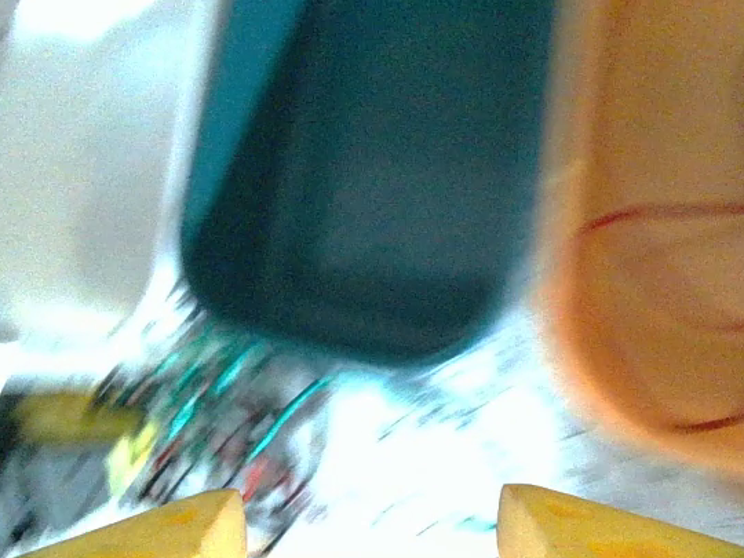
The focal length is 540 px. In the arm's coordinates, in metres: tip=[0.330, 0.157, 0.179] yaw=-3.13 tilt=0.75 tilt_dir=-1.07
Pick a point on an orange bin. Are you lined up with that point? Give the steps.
Orange bin: at (671, 240)
Where the gripper would land, going straight down: (518, 454)
Gap right in the image ≈ 0.071 m
Gap up in the image ≈ 0.087 m
Image right, in the arm's axes = (cos(yaw), sin(yaw)) = (cos(-3.13), sin(-3.13)) = (-1.000, -0.012)
Image up, in the arm's axes = (-sin(yaw), cos(yaw)) = (0.012, -1.000)
Move = gap right · image right + gap up · image up = 0.071 · (-1.000, -0.012) + 0.087 · (0.012, -1.000) = (-0.070, -0.088) m
New position = tip + move = (0.330, 0.157) + (-0.070, -0.088) = (0.260, 0.069) m
Distance to move = √((-0.070)² + (-0.088)²) = 0.112 m
Lined up (within 0.02 m)? 0.112 ≥ 0.02, so no
